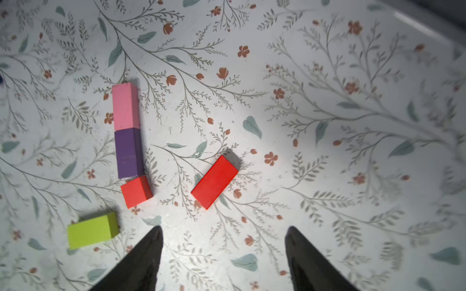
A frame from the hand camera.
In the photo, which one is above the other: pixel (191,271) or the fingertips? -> The fingertips appear above pixel (191,271) in the photo.
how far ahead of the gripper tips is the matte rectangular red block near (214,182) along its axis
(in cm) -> That'd be 9.6 cm.
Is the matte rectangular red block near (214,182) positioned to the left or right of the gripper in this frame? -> Pretty sure it's left.
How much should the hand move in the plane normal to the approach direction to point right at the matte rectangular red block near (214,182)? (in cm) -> Shift 1.6 cm to the left and 4.2 cm down.
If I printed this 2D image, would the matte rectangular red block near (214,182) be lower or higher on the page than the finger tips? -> In the 2D image, the matte rectangular red block near (214,182) appears higher than the finger tips.
